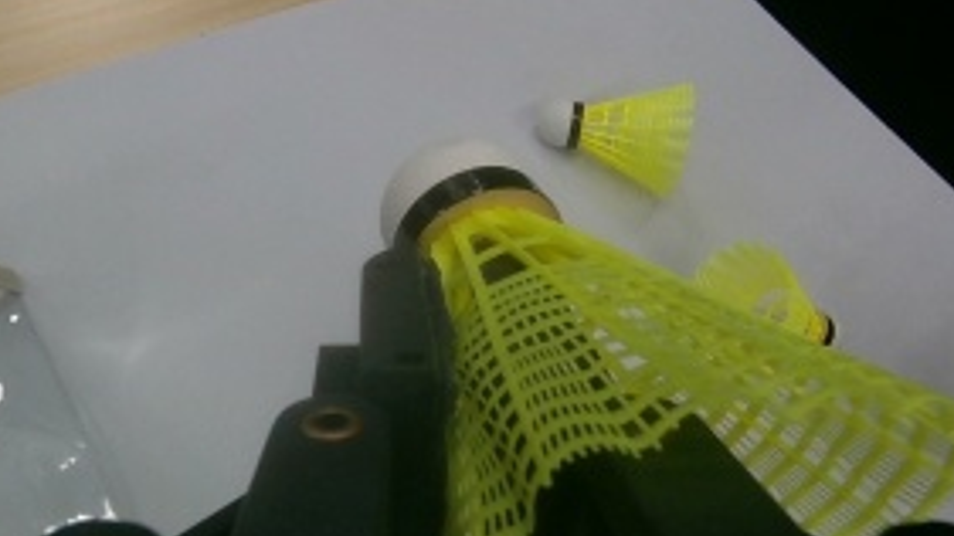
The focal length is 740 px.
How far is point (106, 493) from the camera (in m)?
0.290
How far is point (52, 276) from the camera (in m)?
0.328
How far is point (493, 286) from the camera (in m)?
0.094
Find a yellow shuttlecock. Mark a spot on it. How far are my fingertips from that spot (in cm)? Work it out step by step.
Where the fingertips would meet: pixel (441, 310), depth ≈ 11.4 cm
Yellow shuttlecock: pixel (745, 273), depth ≈ 38.2 cm
Forward = object depth − fingertip depth = 38.2 − 11.4 = 26.8 cm
Right of the fingertips ≈ 18.1 cm
Down from the fingertips ≈ -0.1 cm
Total distance = √(forward² + right² + down²) = √(26.8² + 18.1² + (-0.1)²) = 32.3 cm
